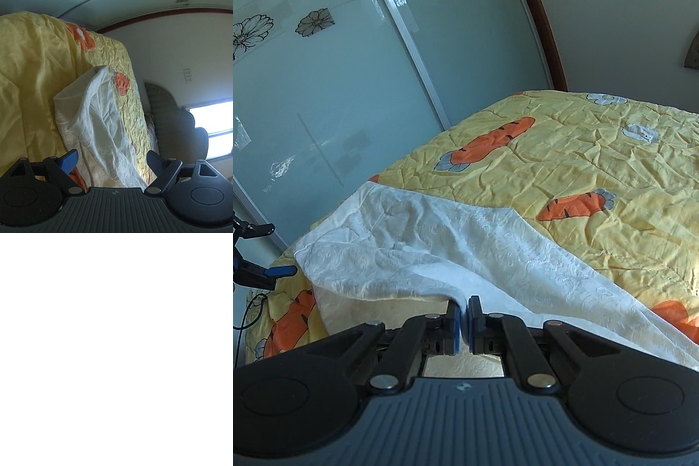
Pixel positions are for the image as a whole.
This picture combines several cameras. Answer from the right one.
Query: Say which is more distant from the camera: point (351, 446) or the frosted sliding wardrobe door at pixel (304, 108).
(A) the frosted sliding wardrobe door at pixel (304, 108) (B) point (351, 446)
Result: A
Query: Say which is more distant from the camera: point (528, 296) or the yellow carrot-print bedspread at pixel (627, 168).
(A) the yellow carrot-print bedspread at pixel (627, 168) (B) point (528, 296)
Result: A
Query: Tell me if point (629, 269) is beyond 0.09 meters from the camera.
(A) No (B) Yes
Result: B
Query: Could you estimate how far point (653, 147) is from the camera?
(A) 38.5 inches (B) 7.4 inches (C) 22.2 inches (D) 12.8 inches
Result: D
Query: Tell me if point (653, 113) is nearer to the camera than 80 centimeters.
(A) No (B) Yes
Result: B
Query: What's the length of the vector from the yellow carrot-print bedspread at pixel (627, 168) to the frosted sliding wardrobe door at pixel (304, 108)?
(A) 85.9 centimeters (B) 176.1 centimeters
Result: A
